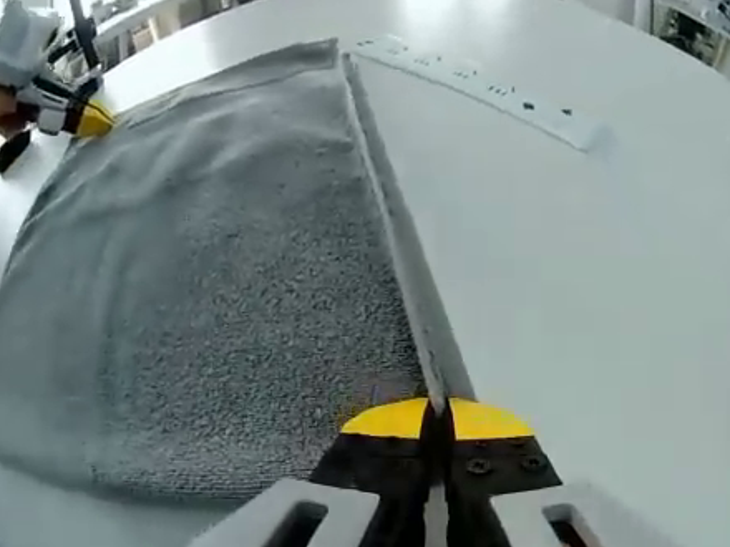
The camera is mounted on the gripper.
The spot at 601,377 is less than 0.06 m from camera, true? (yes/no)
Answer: No
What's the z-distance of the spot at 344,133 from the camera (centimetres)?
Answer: 21.3 cm
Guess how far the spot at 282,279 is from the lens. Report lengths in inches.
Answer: 6.2 in
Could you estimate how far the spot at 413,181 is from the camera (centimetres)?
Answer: 19.1 cm
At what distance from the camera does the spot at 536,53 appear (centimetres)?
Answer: 29.7 cm
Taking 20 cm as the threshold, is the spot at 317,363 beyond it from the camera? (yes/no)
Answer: No
